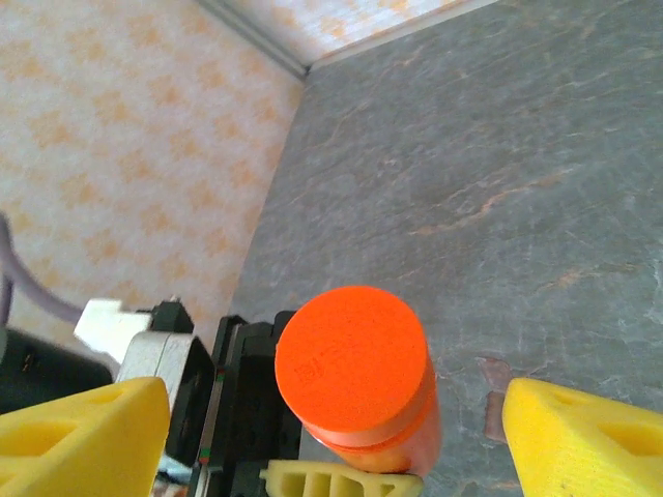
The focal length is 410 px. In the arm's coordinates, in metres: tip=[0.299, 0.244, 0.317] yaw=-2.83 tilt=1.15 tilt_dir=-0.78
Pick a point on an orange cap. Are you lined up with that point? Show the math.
Orange cap: pixel (355, 375)
Spot straight below the gripper: (643, 440)
Gap right in the picture ≈ -0.018 m
Gap up in the picture ≈ 0.011 m
Picture right, in the arm's axes = (cos(yaw), sin(yaw)) = (cos(-2.83), sin(-2.83)) = (-0.952, -0.307)
Picture up, in the arm's axes = (-sin(yaw), cos(yaw)) = (0.307, -0.952)
Move = gap right × picture right + gap up × picture up = -0.018 × (-0.952, -0.307) + 0.011 × (0.307, -0.952) = (0.021, -0.005) m
New position = tip + move = (0.299, 0.244) + (0.021, -0.005) = (0.320, 0.239) m
Distance to move = √(0.021² + (-0.005)²) = 0.022 m
Lined up (within 0.02 m)? 0.022 ≥ 0.02, so no
